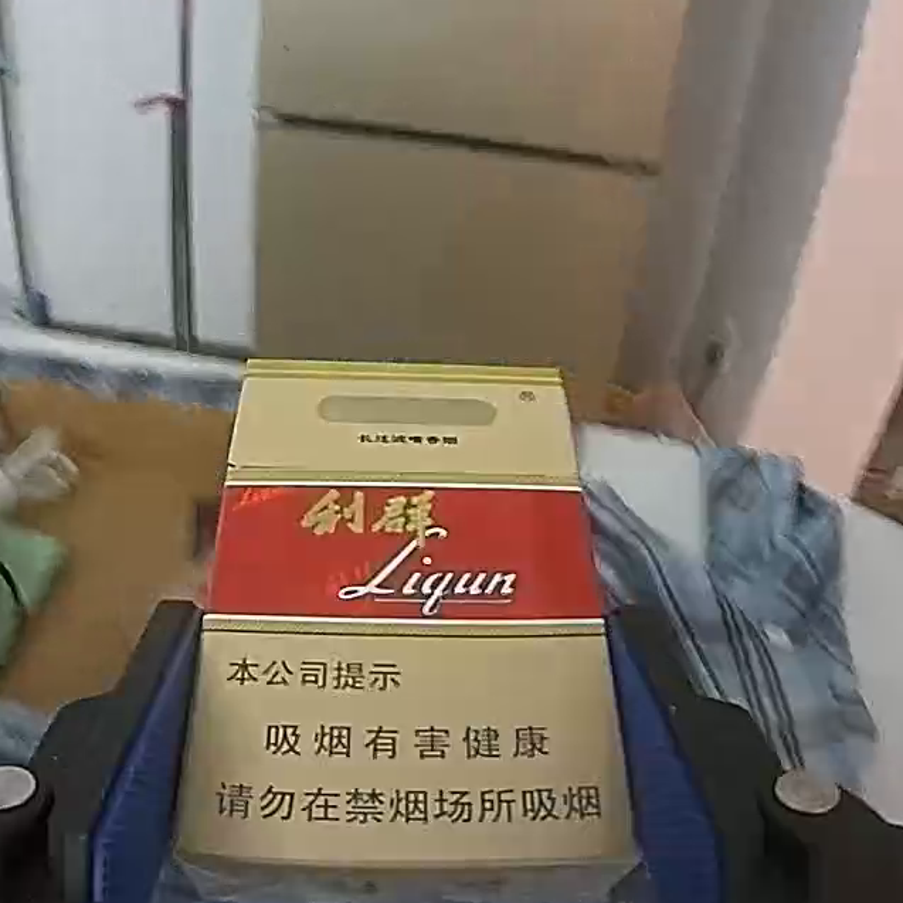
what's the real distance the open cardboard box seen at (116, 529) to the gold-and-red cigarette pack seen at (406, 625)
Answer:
It's about 30.8 cm.
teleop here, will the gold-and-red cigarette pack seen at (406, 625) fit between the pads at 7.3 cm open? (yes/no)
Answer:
Yes.
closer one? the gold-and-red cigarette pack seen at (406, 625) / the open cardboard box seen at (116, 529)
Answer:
The gold-and-red cigarette pack, it seems.
